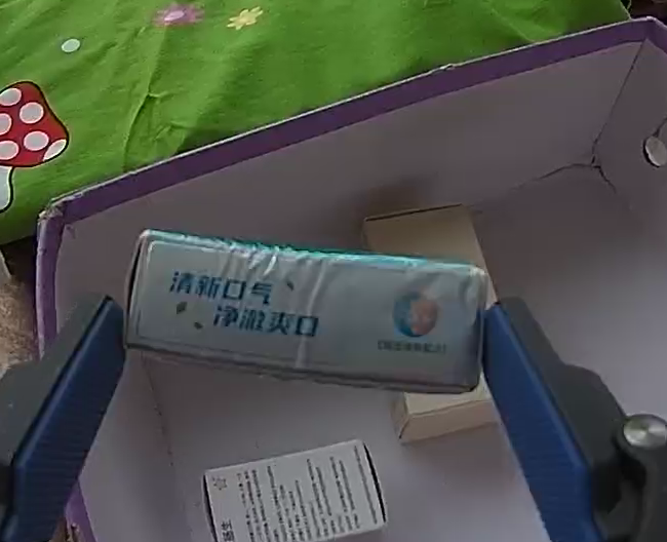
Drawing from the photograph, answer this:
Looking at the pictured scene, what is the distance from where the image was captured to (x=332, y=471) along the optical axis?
0.812ft

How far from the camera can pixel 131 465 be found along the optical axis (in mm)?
240

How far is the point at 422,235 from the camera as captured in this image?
288mm

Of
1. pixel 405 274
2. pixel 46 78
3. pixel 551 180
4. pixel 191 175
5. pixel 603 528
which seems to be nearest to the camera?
pixel 603 528

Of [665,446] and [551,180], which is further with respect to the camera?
[551,180]

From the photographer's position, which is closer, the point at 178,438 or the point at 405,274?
the point at 405,274

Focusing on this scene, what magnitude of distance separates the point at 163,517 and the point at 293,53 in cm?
21.2

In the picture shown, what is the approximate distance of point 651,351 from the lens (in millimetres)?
309

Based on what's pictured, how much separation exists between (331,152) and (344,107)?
0.075 feet

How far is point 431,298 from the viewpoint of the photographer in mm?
119

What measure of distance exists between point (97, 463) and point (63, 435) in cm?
13.0

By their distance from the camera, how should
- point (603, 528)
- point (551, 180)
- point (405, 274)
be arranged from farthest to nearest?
point (551, 180) > point (405, 274) > point (603, 528)

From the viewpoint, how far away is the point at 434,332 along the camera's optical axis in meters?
0.118

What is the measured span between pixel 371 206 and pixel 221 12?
0.122m

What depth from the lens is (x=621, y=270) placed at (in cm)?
33.1

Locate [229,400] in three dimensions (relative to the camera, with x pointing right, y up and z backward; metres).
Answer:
(-0.049, -0.064, -0.298)

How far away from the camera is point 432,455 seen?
28.5cm

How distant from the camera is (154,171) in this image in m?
0.232

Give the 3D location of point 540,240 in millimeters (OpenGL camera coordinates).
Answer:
(115, 14, -341)

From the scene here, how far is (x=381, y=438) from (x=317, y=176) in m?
0.125

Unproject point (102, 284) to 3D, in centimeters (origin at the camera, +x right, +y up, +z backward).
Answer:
(-10.1, -0.9, -26.6)

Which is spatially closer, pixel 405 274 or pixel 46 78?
pixel 405 274

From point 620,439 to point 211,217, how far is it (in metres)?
0.213
